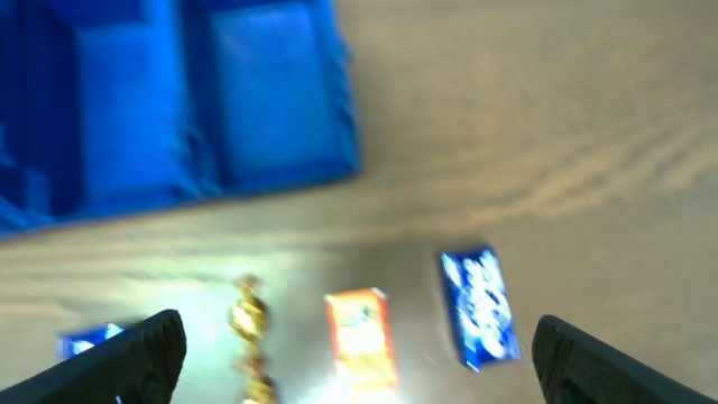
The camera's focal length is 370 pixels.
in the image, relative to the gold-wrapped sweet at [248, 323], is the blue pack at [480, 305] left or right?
Right
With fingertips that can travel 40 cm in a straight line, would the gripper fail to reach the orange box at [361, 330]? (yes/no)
No
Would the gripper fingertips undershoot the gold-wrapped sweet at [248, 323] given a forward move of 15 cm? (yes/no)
No
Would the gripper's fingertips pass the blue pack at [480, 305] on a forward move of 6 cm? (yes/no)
No
